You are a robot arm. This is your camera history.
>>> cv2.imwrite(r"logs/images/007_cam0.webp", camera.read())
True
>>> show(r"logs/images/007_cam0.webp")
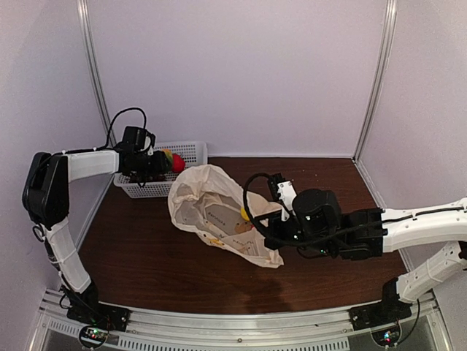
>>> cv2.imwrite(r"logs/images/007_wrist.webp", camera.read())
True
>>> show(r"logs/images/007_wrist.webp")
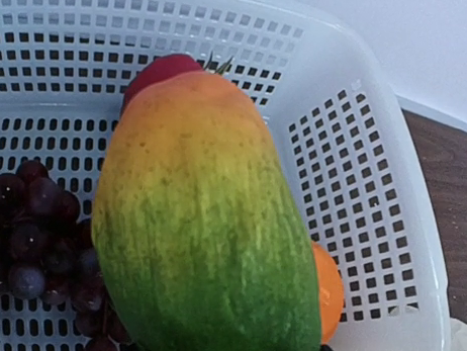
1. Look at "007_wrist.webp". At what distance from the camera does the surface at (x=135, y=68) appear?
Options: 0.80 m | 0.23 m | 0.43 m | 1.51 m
0.23 m
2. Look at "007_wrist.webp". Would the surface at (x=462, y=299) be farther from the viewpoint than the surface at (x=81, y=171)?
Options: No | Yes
Yes
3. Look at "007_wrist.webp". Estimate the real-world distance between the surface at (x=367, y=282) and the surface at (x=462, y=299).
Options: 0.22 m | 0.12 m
0.22 m
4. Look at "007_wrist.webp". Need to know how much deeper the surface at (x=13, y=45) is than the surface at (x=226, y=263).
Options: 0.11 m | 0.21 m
0.11 m
